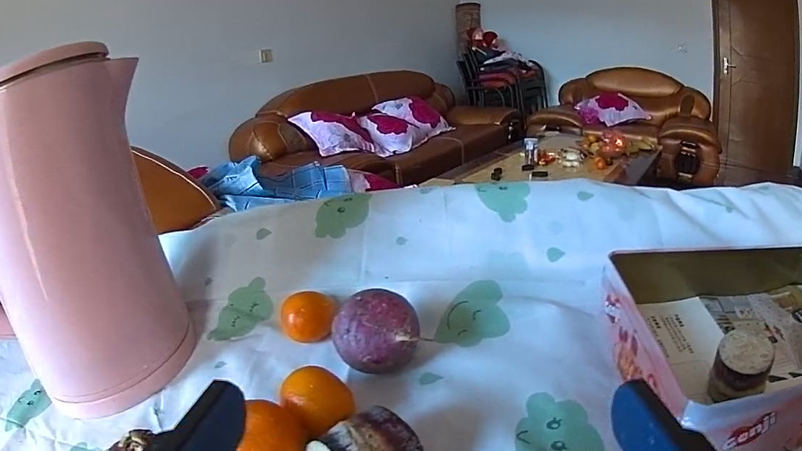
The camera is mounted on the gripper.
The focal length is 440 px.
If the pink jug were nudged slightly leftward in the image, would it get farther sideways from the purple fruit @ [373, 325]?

Yes.

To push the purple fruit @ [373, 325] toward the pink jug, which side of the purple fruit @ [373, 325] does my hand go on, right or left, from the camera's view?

Right.

